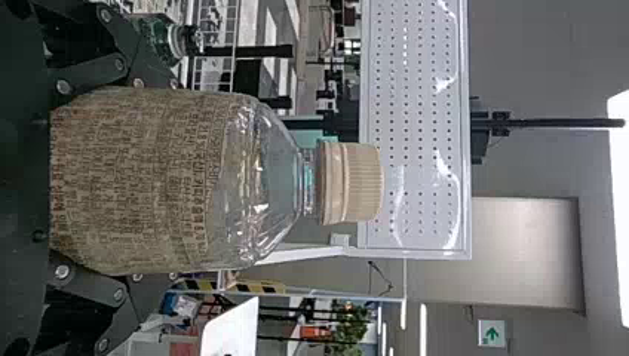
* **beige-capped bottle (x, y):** (149, 193)
